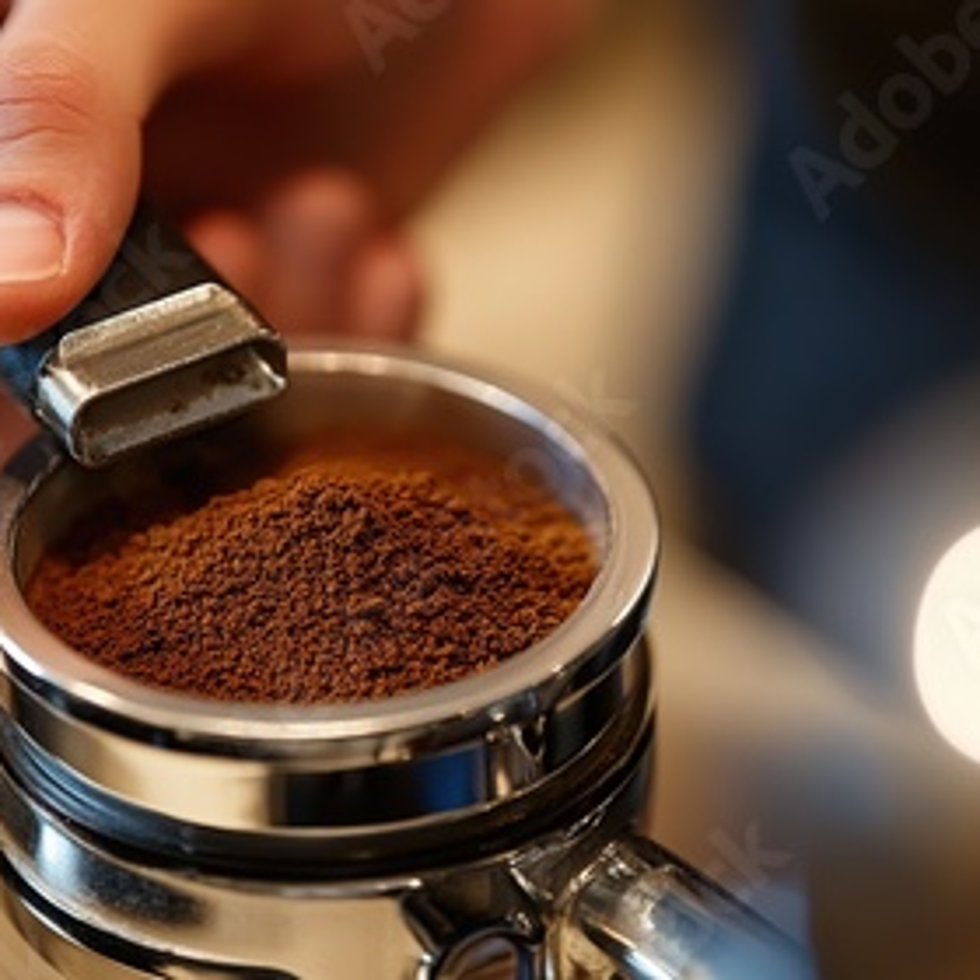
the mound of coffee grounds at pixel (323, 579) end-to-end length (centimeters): 5.3
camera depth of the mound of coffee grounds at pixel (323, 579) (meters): 0.320
